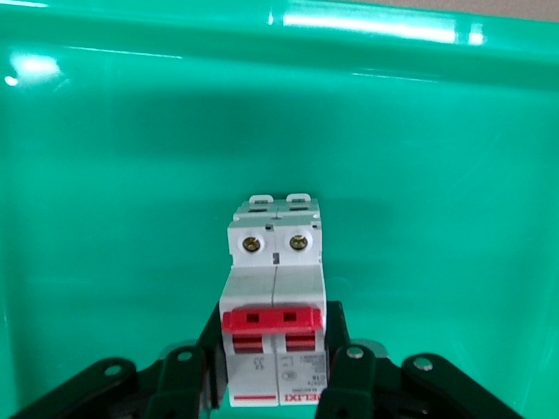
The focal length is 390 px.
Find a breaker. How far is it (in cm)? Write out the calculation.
Position in the image: (274, 296)
Opposite edges: (220, 301), (325, 298)
Size in pixels = √((325 − 220)² + (301 − 298)²) = 105 px
Actual size ≈ 3.7 cm
Depth = focal length × actual size ÷ size in pixels = 390 × 3.7 ÷ 105 = 13.7 cm
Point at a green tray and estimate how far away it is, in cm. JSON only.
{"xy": [454, 139], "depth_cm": 18.1}
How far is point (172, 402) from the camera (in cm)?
8.9
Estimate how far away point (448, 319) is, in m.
0.205
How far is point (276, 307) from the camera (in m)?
0.135
